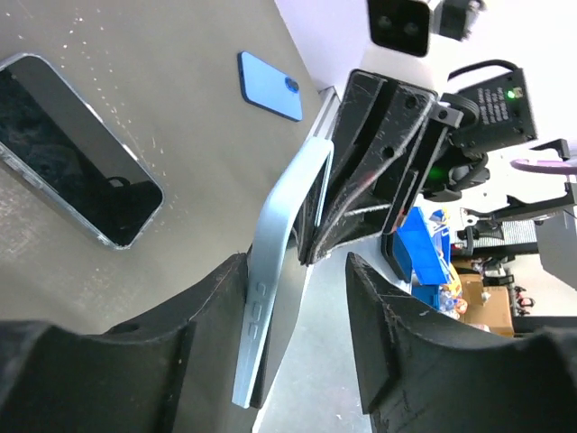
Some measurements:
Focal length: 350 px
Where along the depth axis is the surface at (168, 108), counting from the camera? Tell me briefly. Approximately 36.1 centimetres.
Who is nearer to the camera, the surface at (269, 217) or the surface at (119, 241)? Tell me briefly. Should be the surface at (269, 217).
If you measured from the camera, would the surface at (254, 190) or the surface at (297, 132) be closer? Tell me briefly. Looks like the surface at (254, 190).
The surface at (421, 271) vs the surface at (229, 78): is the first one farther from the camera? Yes.
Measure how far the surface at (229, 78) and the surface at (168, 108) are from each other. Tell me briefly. About 12.3 centimetres, straight-line.
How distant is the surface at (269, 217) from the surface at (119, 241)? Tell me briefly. About 21.5 centimetres, straight-line.
